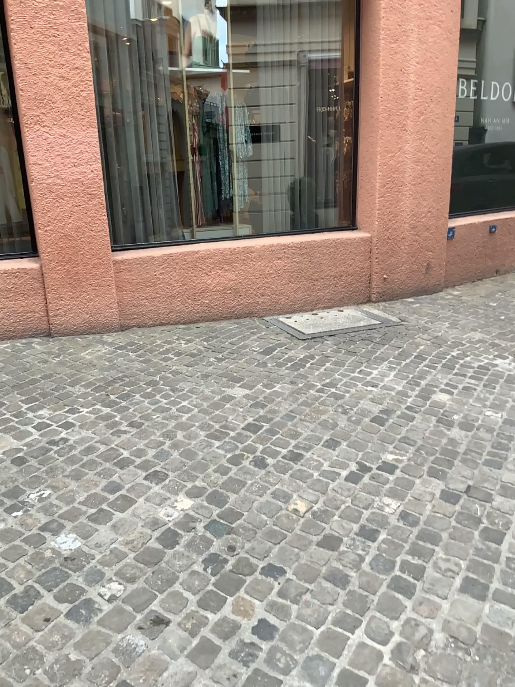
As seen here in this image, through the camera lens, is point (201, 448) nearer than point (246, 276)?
Yes

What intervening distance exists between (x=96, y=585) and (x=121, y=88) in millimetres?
4019

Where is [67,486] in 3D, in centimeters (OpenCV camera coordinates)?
(-82, 64, 246)

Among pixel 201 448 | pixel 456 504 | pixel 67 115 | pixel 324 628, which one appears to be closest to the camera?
pixel 324 628

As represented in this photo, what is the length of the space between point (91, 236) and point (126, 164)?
94cm

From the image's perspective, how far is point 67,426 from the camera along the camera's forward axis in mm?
2949

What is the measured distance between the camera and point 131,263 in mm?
4508

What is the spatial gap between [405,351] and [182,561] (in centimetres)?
251

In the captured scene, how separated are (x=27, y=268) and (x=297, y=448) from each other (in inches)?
101

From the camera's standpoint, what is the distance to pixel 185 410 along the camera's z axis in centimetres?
315

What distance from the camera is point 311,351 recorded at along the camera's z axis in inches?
159

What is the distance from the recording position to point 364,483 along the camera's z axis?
2.56 meters

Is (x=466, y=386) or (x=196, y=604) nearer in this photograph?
(x=196, y=604)

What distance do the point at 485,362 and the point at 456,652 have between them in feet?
8.11

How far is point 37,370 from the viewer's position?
11.9ft

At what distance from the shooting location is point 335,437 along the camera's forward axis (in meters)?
2.92

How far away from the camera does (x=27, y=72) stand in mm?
3936

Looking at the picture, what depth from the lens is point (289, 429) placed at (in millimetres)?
2984

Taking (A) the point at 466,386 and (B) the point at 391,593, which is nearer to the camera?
(B) the point at 391,593

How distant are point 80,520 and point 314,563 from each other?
92 centimetres

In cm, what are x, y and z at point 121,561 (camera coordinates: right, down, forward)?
(-49, 81, 205)

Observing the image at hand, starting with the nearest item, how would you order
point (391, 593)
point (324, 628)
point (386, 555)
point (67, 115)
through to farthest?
point (324, 628), point (391, 593), point (386, 555), point (67, 115)

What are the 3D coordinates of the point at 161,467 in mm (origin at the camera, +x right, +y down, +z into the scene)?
(-437, 600, 2615)
